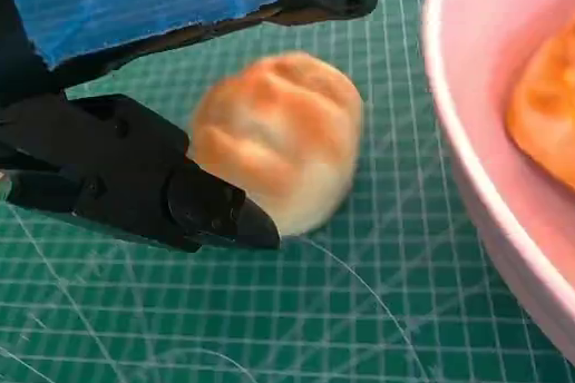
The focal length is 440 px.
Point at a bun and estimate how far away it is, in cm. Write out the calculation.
Position in the image: (276, 127)
Edges: (223, 79), (350, 186)
Apparent span = sqrt((350 - 223)^2 + (186 - 79)^2) = 166 px
Physical span ≈ 6.2 cm
Distance from the camera = focal length * physical span / apparent span = 440 * 6.2 / 166 = 16.4 cm
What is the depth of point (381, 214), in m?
0.181
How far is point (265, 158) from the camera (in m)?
0.148
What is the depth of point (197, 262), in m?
0.184
